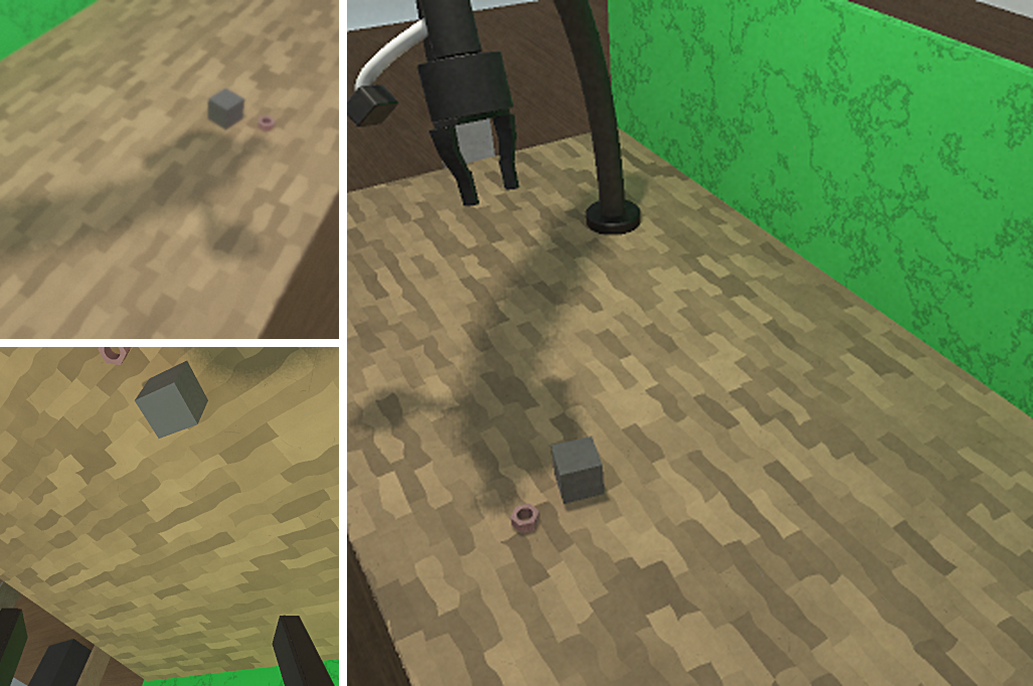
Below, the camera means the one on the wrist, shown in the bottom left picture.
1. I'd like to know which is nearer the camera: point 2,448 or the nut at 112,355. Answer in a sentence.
The nut at 112,355 is closer.
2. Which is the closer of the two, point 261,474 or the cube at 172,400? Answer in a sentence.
The cube at 172,400 is nearer the lens.
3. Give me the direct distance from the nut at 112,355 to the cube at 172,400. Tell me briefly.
Around 0.084 meters, point to point.
